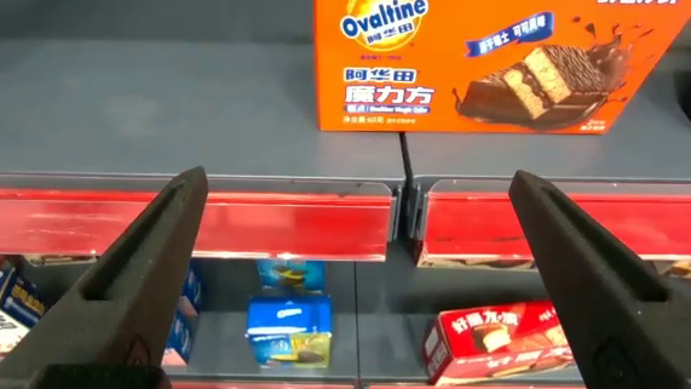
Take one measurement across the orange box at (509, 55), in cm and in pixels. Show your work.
Actual size ≈ 17.5 cm
Edge pixels: (315, 55), (663, 55)
Apparent size = 663 - 315 = 348 px
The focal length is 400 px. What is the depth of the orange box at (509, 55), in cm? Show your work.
Distance from the camera = focal length * actual size / apparent size = 400 * 17.5 / 348 = 20.1 cm
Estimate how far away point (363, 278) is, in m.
0.633
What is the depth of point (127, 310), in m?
0.074
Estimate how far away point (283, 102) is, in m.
0.260
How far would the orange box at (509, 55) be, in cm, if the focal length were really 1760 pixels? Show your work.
Distance from the camera = focal length * actual size / apparent size = 1760 * 17.5 / 348 = 88.5 cm
